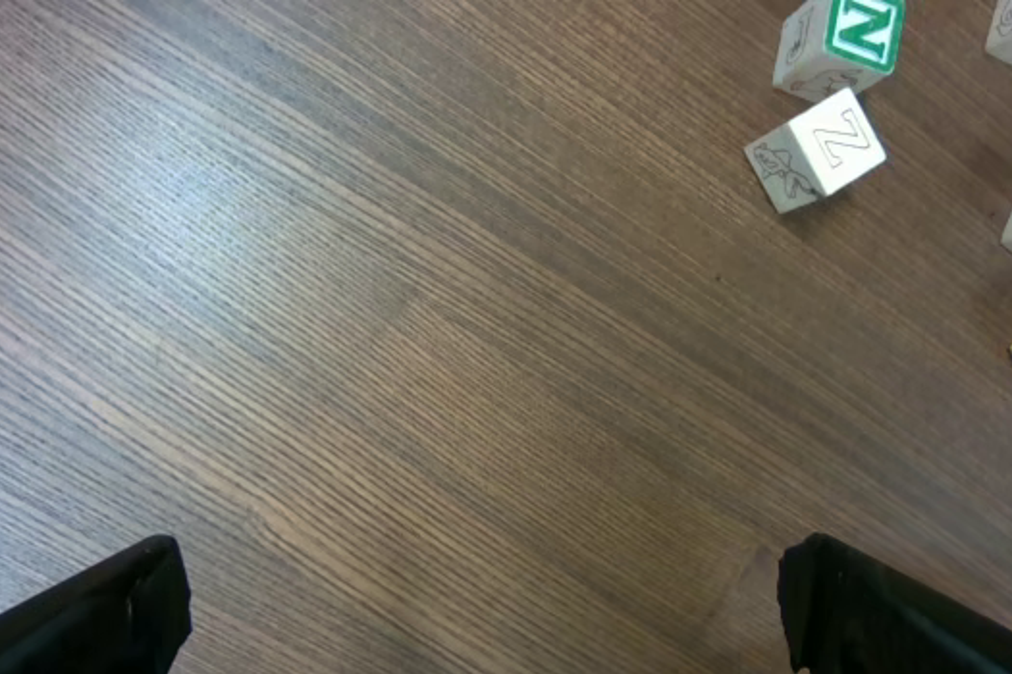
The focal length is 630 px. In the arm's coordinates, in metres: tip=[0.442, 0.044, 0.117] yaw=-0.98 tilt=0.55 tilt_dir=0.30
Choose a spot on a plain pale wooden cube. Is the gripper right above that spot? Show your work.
Plain pale wooden cube: pixel (822, 151)
Going straight down, the gripper lands at: (429, 465)
Gap right in the picture ≈ 0.136 m
Gap up in the picture ≈ 0.115 m
Picture right, in the arm's axes = (cos(yaw), sin(yaw)) = (cos(-0.98), sin(-0.98)) = (0.557, -0.830)
Picture up, in the arm's axes = (-sin(yaw), cos(yaw)) = (0.830, 0.557)
Move = gap right × picture right + gap up × picture up = 0.136 × (0.557, -0.830) + 0.115 × (0.830, 0.557) = (0.171, -0.049) m
New position = tip + move = (0.442, 0.044) + (0.171, -0.049) = (0.613, -0.005) m
Length of the move = √(0.171² + (-0.049)²) = 0.178 m
Lined up (within 0.02 m)? 0.178 ≥ 0.02, so no
